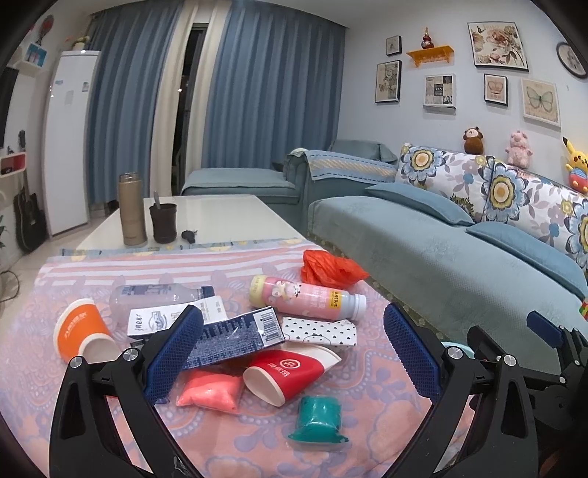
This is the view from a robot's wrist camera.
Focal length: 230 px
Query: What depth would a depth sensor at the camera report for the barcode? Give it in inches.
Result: 8
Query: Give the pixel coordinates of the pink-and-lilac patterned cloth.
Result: (368, 397)
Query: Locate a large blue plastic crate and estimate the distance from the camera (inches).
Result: no large blue plastic crate in view
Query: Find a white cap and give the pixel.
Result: (358, 307)
